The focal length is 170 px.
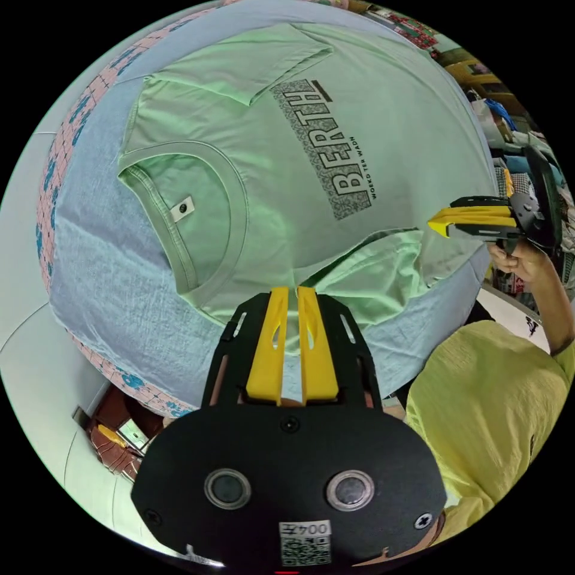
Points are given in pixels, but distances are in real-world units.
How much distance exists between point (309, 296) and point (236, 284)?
153 mm

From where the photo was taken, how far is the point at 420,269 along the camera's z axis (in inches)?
10.08

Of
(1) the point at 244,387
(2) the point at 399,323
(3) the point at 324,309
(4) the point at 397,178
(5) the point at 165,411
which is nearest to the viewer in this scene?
(1) the point at 244,387

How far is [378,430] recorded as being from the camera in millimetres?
42

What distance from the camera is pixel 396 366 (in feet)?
1.271

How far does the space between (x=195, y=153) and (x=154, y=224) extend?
0.116m

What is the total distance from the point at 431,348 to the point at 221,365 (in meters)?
0.581

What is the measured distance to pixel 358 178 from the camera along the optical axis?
0.645 ft

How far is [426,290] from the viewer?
27.9cm

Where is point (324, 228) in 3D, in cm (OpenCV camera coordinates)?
(4.9, -8.9, 22.2)

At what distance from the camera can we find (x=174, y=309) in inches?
9.72

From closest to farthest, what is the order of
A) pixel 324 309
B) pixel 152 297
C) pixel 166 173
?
pixel 324 309 < pixel 166 173 < pixel 152 297

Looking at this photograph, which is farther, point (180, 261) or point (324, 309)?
point (180, 261)

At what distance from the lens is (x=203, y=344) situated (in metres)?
0.280

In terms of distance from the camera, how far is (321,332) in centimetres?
8.5

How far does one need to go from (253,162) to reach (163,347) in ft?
1.166

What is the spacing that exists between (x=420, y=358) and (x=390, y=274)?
36.4 cm

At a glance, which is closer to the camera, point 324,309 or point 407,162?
point 324,309

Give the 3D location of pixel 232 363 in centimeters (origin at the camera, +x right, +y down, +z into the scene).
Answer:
(-2.5, 3.2, 6.9)

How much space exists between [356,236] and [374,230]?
0.034 metres

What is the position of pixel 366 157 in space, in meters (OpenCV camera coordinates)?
(0.112, -0.196, 0.183)

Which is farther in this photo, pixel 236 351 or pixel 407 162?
pixel 407 162

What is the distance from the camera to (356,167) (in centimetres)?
19.0
